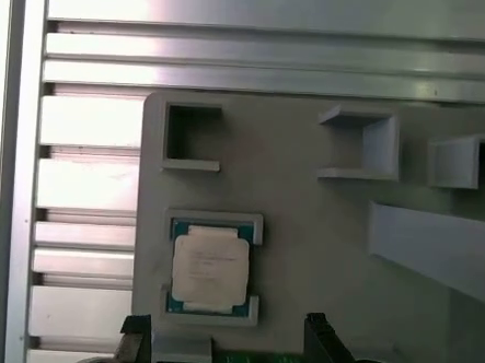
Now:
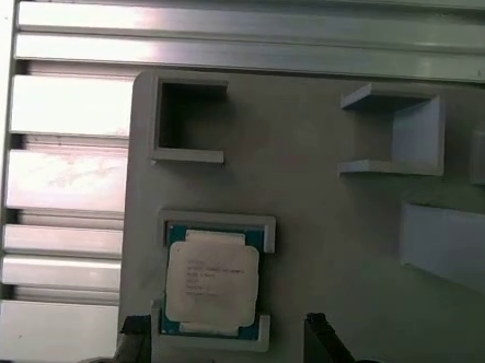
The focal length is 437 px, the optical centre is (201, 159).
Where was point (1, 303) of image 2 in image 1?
[33, 288]
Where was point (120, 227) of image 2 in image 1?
[134, 224]
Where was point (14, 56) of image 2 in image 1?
[43, 79]
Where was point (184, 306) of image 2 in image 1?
[187, 289]
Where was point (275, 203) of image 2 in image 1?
[263, 204]
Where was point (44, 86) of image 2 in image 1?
[69, 105]
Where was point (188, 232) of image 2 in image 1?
[190, 227]
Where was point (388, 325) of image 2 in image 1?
[358, 305]
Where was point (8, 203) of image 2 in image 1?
[38, 204]
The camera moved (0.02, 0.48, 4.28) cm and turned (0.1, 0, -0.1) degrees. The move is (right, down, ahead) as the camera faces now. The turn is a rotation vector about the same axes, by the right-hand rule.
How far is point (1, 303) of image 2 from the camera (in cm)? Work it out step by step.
Match in image 1: (33, 288)
Lens distortion: small
Corrected for the turn = (33, 288) rotated by (-0.1, 0, 0.1) degrees = (33, 289)
Parallax in x = 33 - 1 = 32 px
Pixels from centre = 33 - 201 = -168 px
Depth = (focal length * move right - pixels from centre * move ahead) / parallax = (437 * 0.02 - (-168) * 4.28) / 32 = (8.74 - (-719.04)) / 32 = 727.78 / 32 = 22.7 cm
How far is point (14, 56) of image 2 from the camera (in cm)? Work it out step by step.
Match in image 1: (43, 79)
Lens distortion: small
Corrected for the turn = (43, 79) rotated by (-0.1, 0, 0.1) degrees = (43, 80)
Parallax in x = 43 - 14 = 29 px
Pixels from centre = 43 - 201 = -158 px
Depth = (focal length * move right - pixels from centre * move ahead) / parallax = (437 * 0.02 - (-158) * 4.28) / 29 = (8.74 - (-676.24)) / 29 = 684.98 / 29 = 23.6 cm
